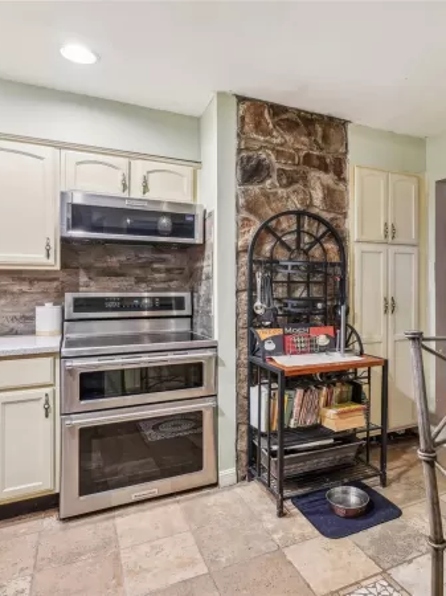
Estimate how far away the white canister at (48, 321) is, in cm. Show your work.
Endpoints: (48, 302), (48, 336)
Physical size ≈ 20.5 cm
Size in pixels = 336 − 302 = 34 px
Focal length ≈ 420 px
Depth = focal length × physical size ÷ size in pixels = 420 × 20.5 ÷ 34 = 253.2 cm
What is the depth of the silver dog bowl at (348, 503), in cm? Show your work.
Endpoints: (326, 498), (370, 498)
Physical size ≈ 23.6 cm
Size in pixels = 370 − 326 = 44 px
Depth = focal length × physical size ÷ size in pixels = 420 × 23.6 ÷ 44 = 225.3 cm
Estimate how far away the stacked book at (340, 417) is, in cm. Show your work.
Endpoints: (320, 420), (366, 414)
Physical size ≈ 26.8 cm
Size in pixels = √((366 − 320)² + (420 − 414)²) = 46 px
Depth = focal length × physical size ÷ size in pixels = 420 × 26.8 ÷ 46 = 244.7 cm
